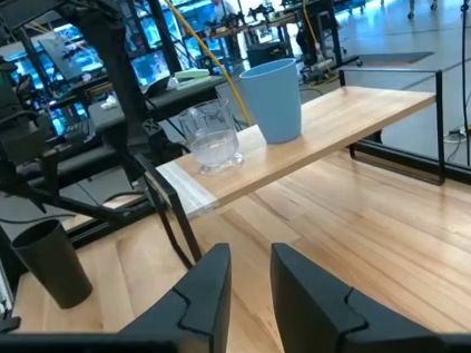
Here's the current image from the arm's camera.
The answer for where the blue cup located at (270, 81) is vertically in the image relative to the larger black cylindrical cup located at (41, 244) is up.
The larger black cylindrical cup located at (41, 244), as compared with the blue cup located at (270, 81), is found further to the left in the image.
